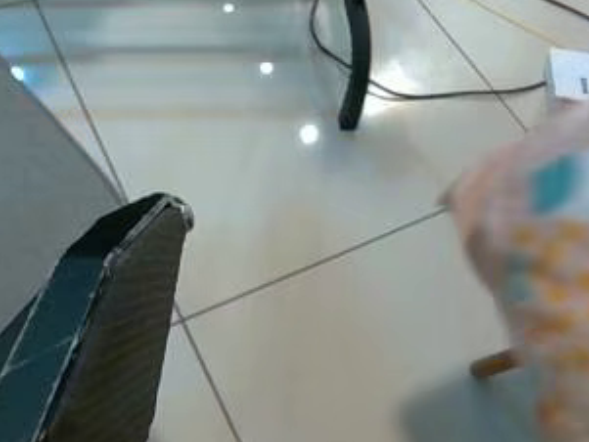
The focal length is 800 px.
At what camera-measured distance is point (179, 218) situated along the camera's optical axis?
121 mm

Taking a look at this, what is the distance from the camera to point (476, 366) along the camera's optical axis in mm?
929

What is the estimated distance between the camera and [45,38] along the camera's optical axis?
3.683 ft

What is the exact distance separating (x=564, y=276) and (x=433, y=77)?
0.760 metres

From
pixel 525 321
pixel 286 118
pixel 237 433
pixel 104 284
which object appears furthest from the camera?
pixel 286 118

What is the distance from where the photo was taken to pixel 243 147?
41.73 inches

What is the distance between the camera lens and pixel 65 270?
0.087m

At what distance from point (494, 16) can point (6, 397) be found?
1.271 metres

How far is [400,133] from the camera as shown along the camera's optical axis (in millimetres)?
1099

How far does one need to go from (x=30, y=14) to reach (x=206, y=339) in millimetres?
550

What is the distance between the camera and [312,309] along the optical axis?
94.9cm

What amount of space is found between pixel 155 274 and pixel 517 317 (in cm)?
40.1

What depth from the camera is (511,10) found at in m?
1.260

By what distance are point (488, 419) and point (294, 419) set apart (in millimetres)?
216

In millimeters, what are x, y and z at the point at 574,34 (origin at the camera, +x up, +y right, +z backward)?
(305, 457, -1247)

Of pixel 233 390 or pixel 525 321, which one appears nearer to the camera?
pixel 525 321

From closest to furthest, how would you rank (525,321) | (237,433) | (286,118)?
(525,321), (237,433), (286,118)

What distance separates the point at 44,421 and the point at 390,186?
99.1 cm

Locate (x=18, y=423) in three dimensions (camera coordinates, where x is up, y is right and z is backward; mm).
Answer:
(-17, -23, -72)

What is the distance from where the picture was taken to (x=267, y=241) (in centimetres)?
99.1

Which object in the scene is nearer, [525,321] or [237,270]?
[525,321]

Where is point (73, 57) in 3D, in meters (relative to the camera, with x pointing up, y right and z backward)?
(0.225, -0.300, -1.109)

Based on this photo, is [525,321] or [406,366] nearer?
[525,321]
